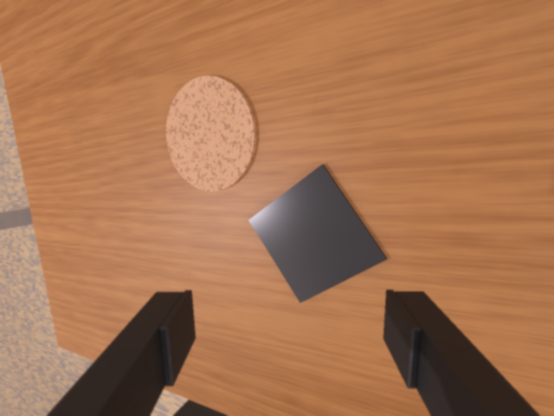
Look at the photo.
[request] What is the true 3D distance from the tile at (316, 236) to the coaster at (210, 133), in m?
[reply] 0.130
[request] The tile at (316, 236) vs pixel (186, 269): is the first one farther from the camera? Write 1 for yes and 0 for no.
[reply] 0
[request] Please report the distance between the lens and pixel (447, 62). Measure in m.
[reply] 0.183
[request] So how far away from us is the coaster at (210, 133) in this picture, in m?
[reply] 0.270
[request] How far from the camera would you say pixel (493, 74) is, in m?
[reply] 0.174
